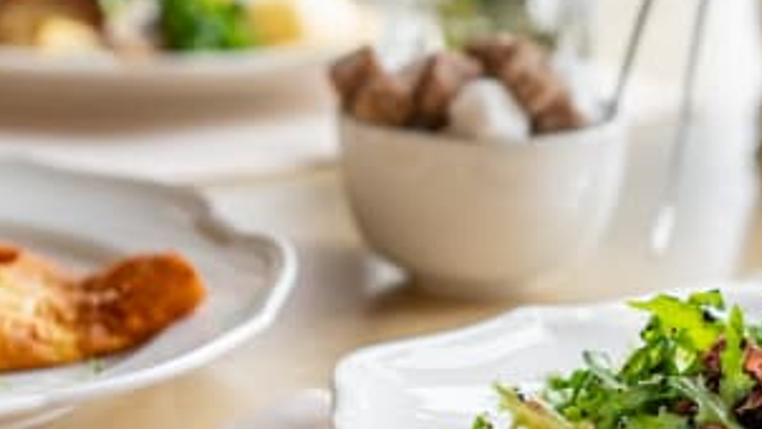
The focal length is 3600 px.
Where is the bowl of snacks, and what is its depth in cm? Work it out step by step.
Pixel: (475, 165)
Edge pixels: (341, 117), (611, 213)
Apparent size = √((611 - 341)² + (213 - 117)²) = 287 px
Actual size ≈ 8.7 cm
Distance from the camera = focal length · actual size / apparent size = 3600 · 8.7 / 287 = 109.1 cm
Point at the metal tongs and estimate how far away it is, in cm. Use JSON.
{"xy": [692, 51], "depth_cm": 119.8}
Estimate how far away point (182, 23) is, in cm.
133.4
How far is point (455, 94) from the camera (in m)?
1.098
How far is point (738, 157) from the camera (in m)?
1.293
